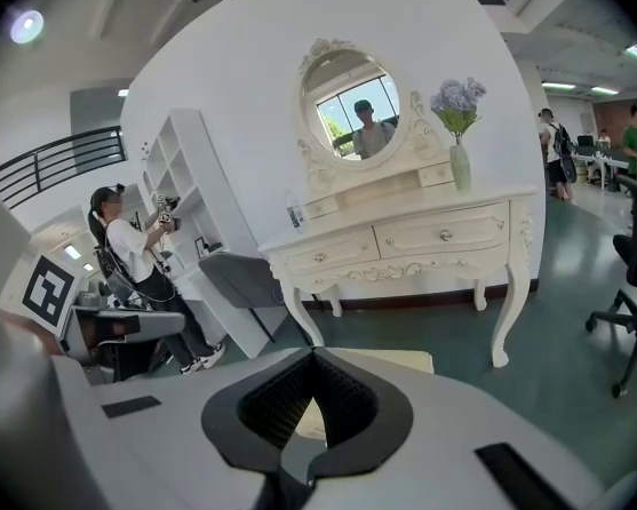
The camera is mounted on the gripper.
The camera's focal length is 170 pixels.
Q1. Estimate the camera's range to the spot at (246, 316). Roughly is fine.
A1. 1.14 m.

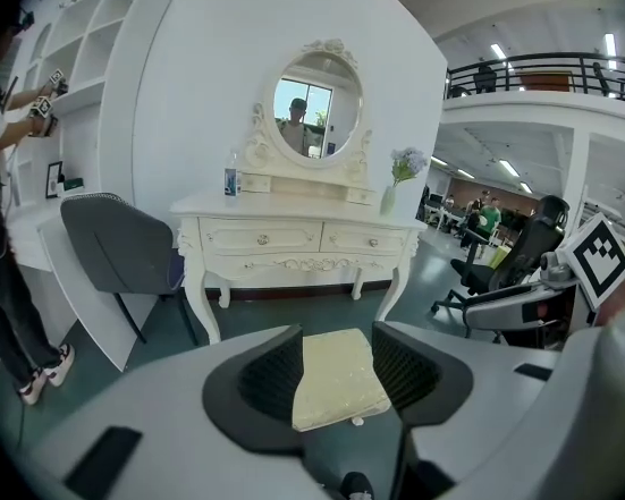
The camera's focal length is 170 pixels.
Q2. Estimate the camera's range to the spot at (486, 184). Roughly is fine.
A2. 3.59 m.

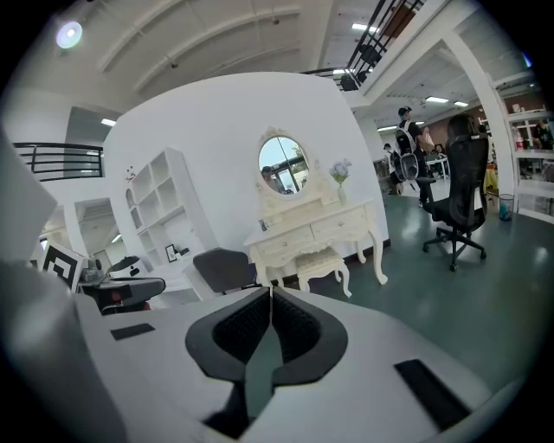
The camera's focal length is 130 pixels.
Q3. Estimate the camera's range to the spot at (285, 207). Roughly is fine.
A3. 1.20 m.

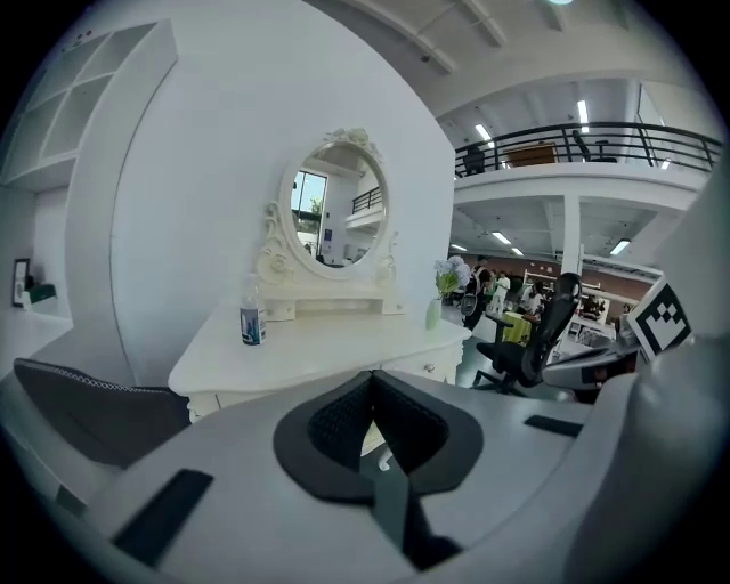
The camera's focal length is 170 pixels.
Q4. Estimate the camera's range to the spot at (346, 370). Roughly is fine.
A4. 0.38 m.

